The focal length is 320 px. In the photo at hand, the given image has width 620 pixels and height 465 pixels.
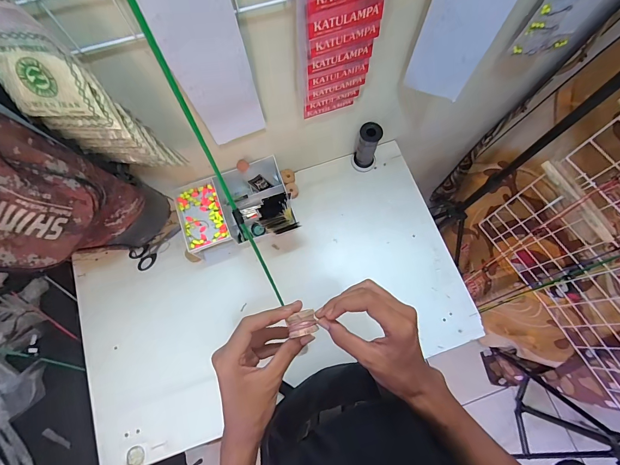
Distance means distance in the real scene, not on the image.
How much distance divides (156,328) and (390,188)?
24.39 inches

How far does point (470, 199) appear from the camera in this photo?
98.7 centimetres

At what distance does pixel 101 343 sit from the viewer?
67.2 centimetres

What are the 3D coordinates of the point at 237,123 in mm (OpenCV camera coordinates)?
(-123, -184, 535)

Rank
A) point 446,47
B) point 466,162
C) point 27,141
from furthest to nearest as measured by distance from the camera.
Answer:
point 466,162, point 446,47, point 27,141

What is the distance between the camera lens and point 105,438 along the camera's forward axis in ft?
2.04

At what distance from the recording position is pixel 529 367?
1139mm

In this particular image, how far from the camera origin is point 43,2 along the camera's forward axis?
30.3 centimetres

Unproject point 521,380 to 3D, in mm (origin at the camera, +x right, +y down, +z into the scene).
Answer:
(788, 554, 1180)

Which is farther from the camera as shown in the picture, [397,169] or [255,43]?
[397,169]

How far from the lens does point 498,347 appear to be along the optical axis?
1.24 metres

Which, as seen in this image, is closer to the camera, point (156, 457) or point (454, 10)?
point (454, 10)

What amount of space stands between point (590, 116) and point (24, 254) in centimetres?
101.1

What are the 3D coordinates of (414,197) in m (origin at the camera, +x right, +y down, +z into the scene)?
(0.249, -0.084, 0.755)

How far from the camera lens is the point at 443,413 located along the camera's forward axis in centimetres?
32.0

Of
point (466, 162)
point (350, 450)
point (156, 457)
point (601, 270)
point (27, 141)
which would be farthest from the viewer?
point (466, 162)

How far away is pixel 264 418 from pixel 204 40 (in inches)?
16.41

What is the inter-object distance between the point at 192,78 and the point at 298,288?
466 mm

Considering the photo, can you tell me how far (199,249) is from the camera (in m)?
0.64

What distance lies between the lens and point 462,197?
3.564 feet

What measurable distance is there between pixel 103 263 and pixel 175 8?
23.30 inches

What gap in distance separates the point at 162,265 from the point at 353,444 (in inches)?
22.29

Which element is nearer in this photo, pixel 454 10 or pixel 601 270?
pixel 454 10
